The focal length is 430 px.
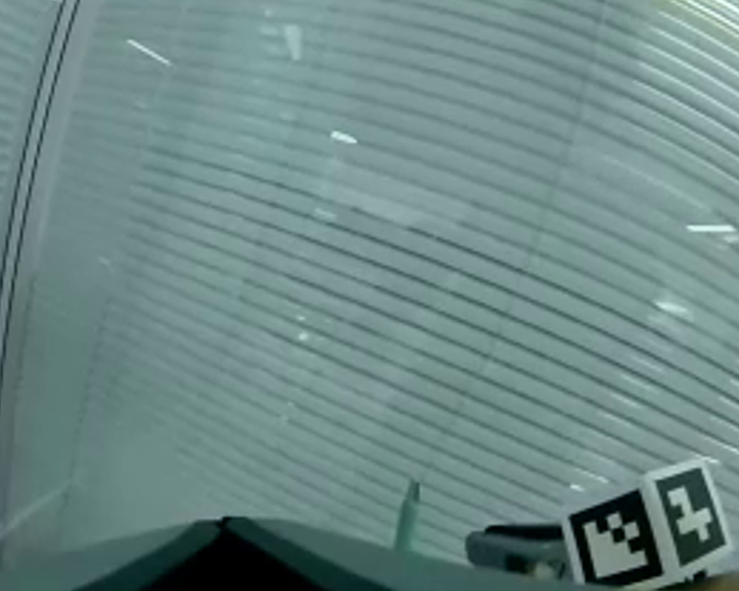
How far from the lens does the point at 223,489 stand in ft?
1.682

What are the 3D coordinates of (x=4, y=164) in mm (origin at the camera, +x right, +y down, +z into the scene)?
(-490, -198, 438)

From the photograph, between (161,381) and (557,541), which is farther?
(161,381)

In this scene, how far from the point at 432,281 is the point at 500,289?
7.1cm

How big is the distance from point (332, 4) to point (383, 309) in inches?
13.89

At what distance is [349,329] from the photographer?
485 mm

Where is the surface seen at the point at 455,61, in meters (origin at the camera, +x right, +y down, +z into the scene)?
(0.102, -0.247, 0.452)

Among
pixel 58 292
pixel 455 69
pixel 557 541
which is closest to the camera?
pixel 557 541

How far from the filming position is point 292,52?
460 mm

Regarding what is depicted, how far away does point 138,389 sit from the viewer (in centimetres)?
50.7

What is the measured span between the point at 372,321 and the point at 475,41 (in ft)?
1.058

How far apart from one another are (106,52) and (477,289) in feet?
1.844

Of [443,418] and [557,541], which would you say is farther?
[443,418]

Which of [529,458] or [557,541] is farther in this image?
[529,458]

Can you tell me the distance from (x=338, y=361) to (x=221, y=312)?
15.1cm

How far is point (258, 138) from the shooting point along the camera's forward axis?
0.472m

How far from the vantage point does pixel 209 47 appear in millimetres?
464

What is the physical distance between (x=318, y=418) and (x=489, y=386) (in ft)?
0.636

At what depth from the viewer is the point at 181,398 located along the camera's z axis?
50.5 centimetres

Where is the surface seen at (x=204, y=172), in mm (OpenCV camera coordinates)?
(-191, -152, 479)

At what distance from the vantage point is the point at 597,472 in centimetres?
47.8

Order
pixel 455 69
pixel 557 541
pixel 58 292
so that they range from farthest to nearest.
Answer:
pixel 58 292 → pixel 455 69 → pixel 557 541

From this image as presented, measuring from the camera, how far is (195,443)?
1.669ft
